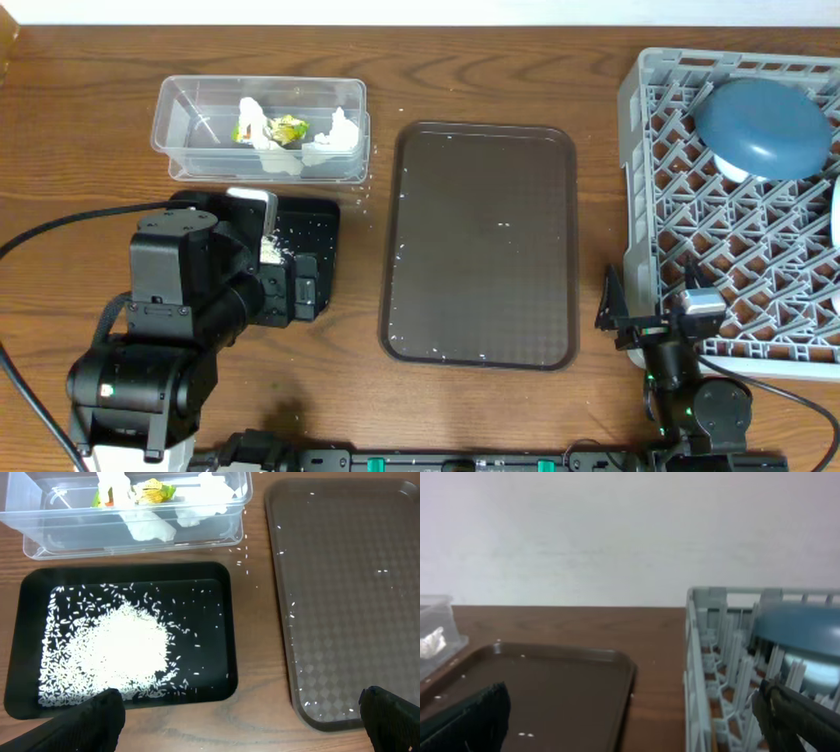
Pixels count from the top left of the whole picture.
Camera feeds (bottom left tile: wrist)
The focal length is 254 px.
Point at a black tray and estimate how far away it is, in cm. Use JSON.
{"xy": [216, 581], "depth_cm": 38.6}
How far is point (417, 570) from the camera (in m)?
0.425
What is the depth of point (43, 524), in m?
0.309
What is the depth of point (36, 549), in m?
0.373
